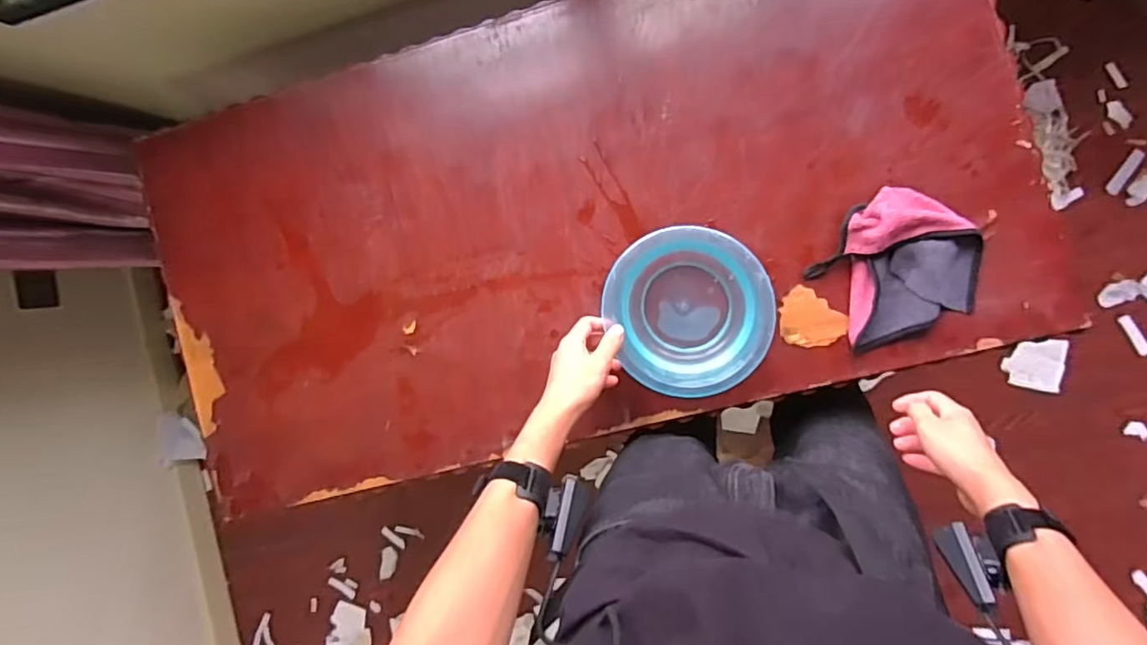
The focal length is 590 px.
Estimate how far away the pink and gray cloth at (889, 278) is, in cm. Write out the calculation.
Opposite edges: (848, 336), (982, 241)
True size ≈ 19.9 cm
Size in pixels = √((982 − 848)² + (336 − 241)²) = 164 px
Depth = focal length × true size / size in pixels = 590 × 19.9 / 164 = 71.6 cm
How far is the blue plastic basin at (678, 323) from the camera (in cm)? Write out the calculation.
Opposite edges: (600, 312), (777, 312)
True size ≈ 22.0 cm
Size in pixels = 777 − 600 = 177 px
Depth = focal length × true size / size in pixels = 590 × 22.0 / 177 = 73.3 cm
